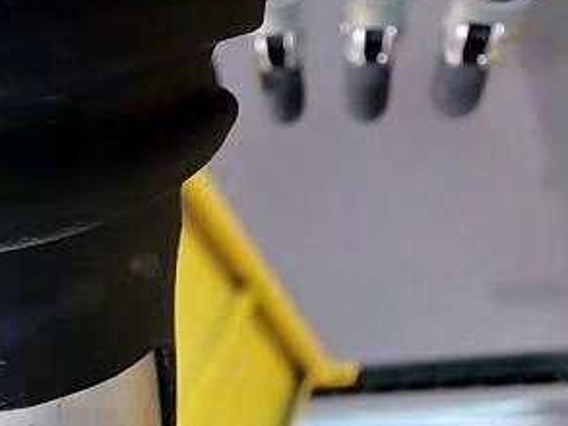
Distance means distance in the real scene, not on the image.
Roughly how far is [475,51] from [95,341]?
0.142 meters

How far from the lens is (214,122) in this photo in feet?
0.238

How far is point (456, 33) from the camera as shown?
0.166 meters

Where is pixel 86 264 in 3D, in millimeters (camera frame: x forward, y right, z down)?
(71, -24, 6)

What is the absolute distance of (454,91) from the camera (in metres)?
0.199

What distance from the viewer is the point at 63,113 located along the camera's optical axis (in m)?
0.058

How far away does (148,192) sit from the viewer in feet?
0.215

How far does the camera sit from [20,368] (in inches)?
2.89

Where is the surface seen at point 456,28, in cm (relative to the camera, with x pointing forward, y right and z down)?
(16.4, 4.9, -5.3)

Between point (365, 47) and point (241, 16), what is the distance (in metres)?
0.120

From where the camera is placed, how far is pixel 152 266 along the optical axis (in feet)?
0.262

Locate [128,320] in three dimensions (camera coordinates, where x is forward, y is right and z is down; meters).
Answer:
(0.079, -0.021, 0.014)

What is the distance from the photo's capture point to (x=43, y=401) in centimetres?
7.6

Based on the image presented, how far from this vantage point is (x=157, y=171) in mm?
66
